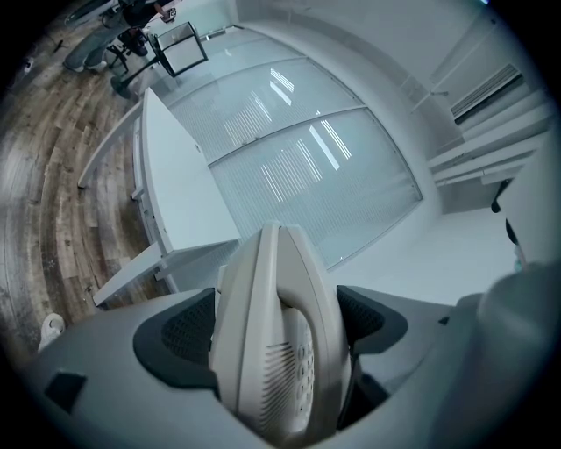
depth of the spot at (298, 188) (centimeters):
93
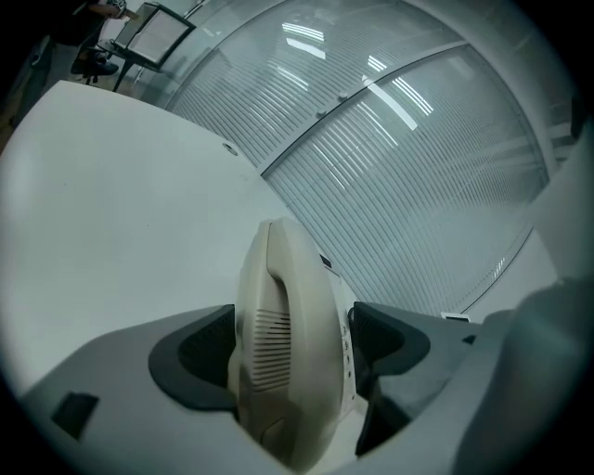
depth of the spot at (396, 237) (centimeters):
47
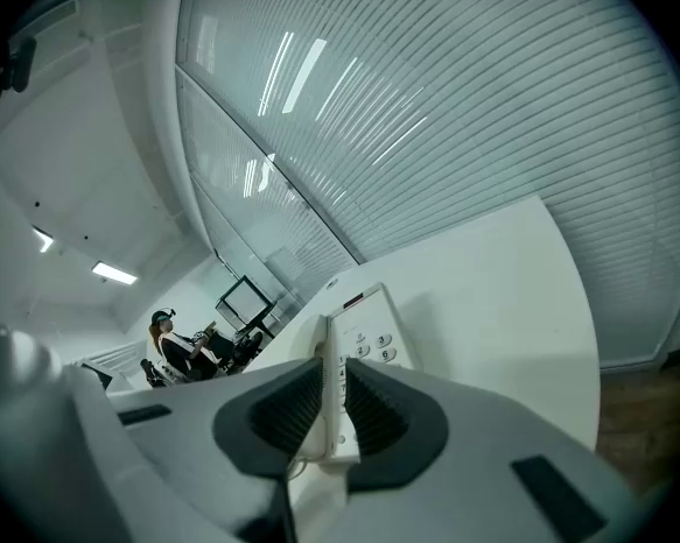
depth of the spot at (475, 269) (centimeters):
25
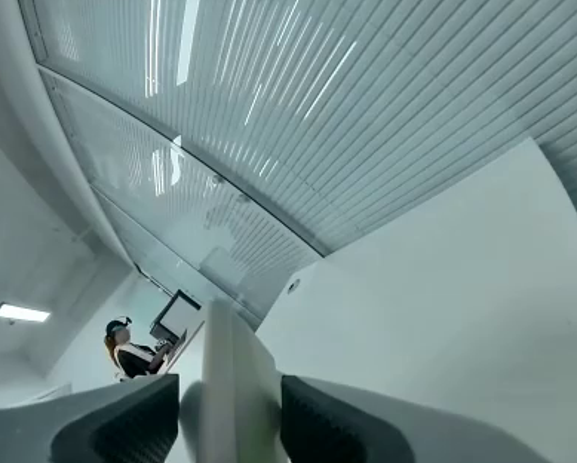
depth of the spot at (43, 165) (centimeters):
166
